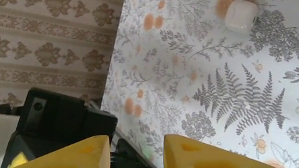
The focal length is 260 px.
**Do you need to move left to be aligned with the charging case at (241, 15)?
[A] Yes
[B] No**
B

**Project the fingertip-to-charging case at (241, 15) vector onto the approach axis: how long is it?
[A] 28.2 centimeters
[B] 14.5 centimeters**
A

